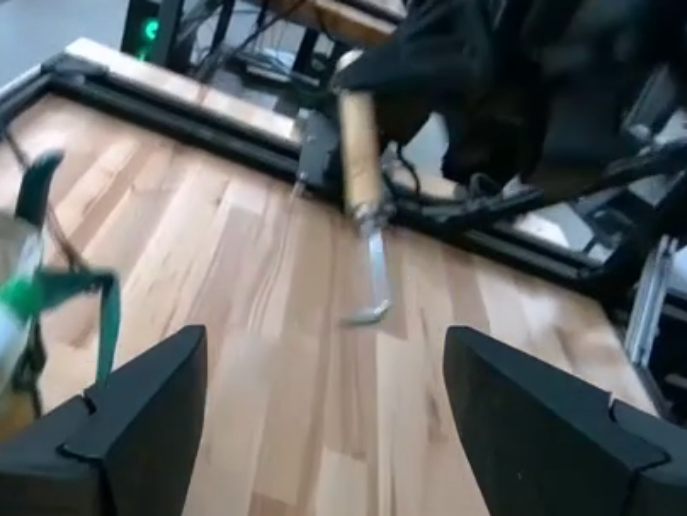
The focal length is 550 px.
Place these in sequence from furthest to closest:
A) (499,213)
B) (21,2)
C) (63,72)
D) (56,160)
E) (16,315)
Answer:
(21,2), (499,213), (63,72), (56,160), (16,315)

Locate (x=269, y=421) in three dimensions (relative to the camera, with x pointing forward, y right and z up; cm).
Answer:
(38.9, -5.3, -11.7)

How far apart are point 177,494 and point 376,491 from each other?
32.7 cm

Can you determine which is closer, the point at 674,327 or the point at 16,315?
the point at 16,315

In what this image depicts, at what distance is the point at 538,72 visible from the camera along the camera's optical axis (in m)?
0.30

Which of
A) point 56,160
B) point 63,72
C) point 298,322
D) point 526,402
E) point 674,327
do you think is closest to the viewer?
point 526,402

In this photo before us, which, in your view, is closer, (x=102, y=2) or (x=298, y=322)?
(x=298, y=322)

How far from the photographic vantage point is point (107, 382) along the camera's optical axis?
0.08m

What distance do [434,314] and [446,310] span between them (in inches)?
0.81

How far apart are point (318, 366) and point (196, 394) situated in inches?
14.22

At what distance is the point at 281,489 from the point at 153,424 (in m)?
0.31

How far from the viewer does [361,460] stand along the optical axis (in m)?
0.40

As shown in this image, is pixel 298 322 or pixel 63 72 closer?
pixel 298 322

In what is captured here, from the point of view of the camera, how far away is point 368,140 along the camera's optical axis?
300 millimetres

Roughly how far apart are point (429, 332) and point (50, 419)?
50.0 centimetres

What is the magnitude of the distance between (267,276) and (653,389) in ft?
1.45

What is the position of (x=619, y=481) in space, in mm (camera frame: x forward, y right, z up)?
(63, 30, -24)

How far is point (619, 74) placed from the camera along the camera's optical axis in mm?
296

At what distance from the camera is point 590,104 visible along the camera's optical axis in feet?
0.98

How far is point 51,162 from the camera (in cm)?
23.6

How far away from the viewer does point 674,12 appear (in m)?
0.29

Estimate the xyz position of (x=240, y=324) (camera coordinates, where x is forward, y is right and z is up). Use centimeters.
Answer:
(45.0, -8.6, -5.5)

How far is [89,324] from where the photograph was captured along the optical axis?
38.4 centimetres
